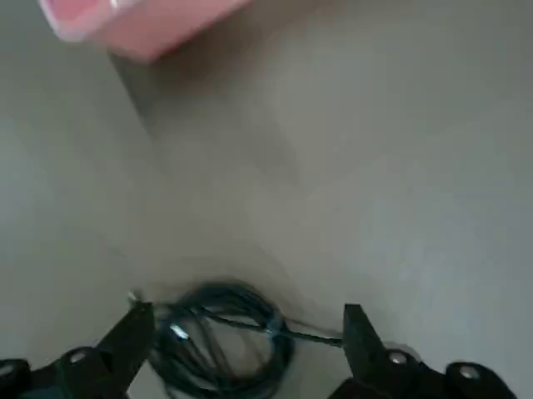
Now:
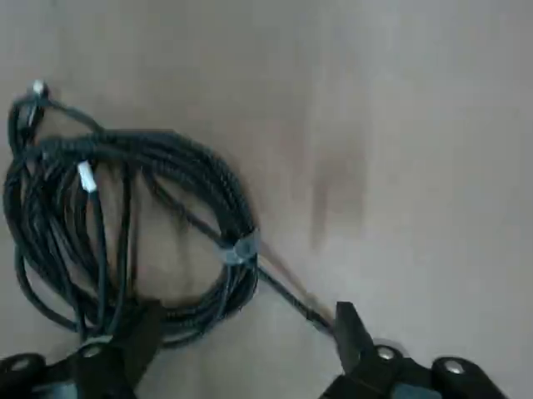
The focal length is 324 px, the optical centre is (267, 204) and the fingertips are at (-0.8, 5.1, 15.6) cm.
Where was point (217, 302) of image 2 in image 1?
[276, 361]
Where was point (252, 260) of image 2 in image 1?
[282, 329]
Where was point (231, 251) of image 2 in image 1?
[267, 331]
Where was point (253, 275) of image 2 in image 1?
[288, 337]
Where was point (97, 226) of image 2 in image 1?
[196, 352]
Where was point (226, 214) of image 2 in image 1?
[257, 314]
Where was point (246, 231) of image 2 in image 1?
[269, 315]
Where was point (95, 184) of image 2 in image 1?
[185, 333]
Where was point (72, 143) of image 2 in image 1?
[162, 316]
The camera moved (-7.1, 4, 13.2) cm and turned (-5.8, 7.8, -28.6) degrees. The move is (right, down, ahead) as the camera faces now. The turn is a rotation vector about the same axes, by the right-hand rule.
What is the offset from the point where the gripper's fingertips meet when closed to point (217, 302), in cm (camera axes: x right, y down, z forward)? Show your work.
Same point in image 1: (276, 361)
Lens distortion: small
Without the rotation = (276, 361) rotated by (5.8, -7.8, 28.6) degrees = (167, 301)
Shift in x = 167 − 217 = -50 px
Pixels from centre = 167 − 267 = -100 px
Depth = (focal length × move right − pixels from centre × move ahead) / shift = (324 × (-7.1) − (-100) × 13.2) / (-50) = (-2300.4 − (-1320)) / (-50) = -980.4 / (-50) = 19.6 cm
Right of the camera = (x − centre x) × depth / focal length = (217 − 267) × 19.6 / 324 = -3.0 cm
Down from the camera = (y − centre y) × depth / focal length = (302 − 204) × 19.6 / 324 = 5.9 cm
From the fingertips = (right, down, depth) − fingertips = (-3.0, 5.9, 19.6) − (-0.8, 5.1, 15.6) = (-2.2, 0.8, 4.0) cm
Between the fingers? no
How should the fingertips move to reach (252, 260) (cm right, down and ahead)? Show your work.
Same point in image 1: (282, 329)
Lens distortion: small
Without the rotation = (282, 329) rotated by (5.8, -7.8, 28.6) degrees = (187, 277)
Shift in x = 187 − 252 = -65 px
Pixels from centre = 187 − 267 = -80 px
Depth = (focal length × move right − pixels from centre × move ahead) / shift = (324 × (-7.1) − (-80) × 13.2) / (-65) = (-2300.4 − (-1056)) / (-65) = -1244.4 / (-65) = 19.1 cm
Right of the camera = (x − centre x) × depth / focal length = (252 − 267) × 19.1 / 324 = -0.9 cm
Down from the camera = (y − centre y) × depth / focal length = (260 − 204) × 19.1 / 324 = 3.3 cm
From the fingertips = (right, down, depth) − fingertips = (-0.9, 3.3, 19.1) − (-0.8, 5.1, 15.6) = (-0.1, -1.8, 3.5) cm
Between the fingers? no
